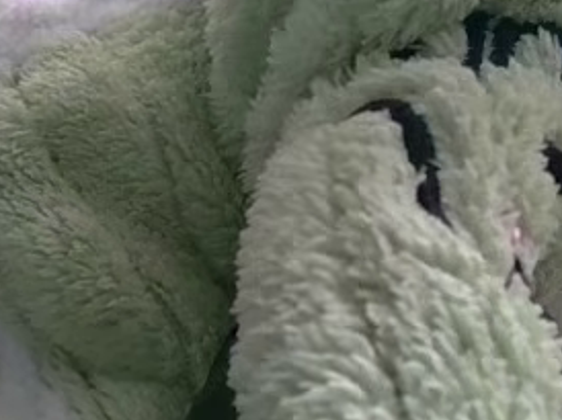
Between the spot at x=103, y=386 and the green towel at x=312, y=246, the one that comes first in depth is the green towel at x=312, y=246.
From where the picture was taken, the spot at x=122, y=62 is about 9.2cm away.
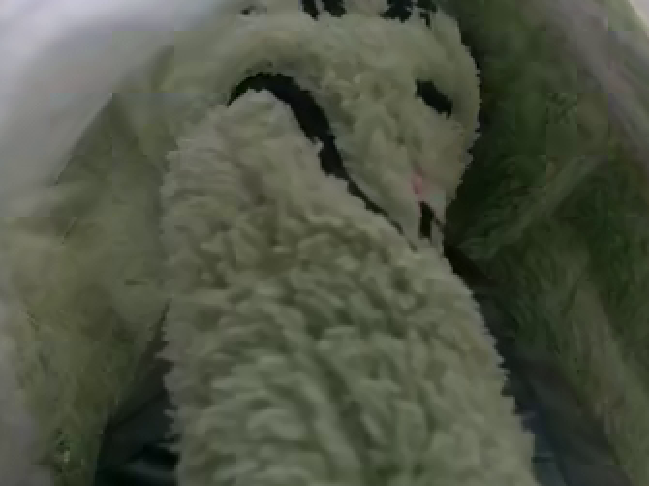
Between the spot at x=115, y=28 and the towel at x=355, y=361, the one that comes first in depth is the towel at x=355, y=361.
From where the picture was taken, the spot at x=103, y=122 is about 9.5cm away.
